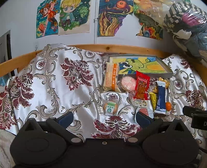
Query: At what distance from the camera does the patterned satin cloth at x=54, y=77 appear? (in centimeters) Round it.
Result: around 35 cm
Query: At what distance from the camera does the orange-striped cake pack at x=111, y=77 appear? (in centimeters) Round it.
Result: around 39 cm
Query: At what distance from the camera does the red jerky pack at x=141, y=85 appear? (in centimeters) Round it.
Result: around 40 cm
